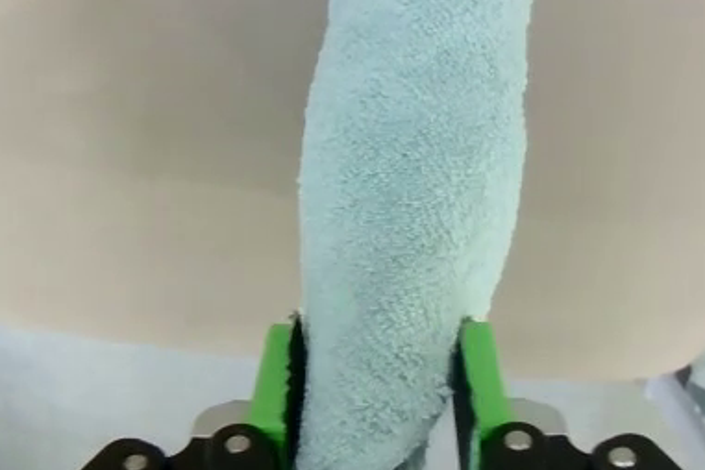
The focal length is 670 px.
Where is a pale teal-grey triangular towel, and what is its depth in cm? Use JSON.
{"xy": [415, 169], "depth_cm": 13.4}
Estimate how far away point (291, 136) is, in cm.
29.9
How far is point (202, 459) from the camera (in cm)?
10.0
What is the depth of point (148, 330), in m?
0.334
